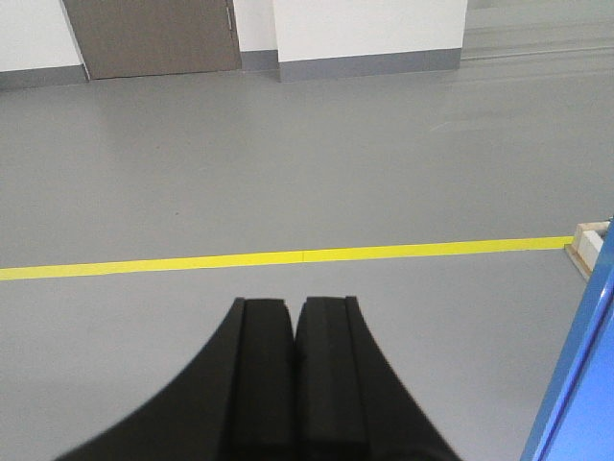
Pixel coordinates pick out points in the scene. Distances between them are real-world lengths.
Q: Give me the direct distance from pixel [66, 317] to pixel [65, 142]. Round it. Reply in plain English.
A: Best guess: 1.2 meters.
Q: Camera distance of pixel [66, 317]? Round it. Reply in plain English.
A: Roughly 1.4 meters.
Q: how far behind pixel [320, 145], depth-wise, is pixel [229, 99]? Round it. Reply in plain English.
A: Just about 0.5 meters.
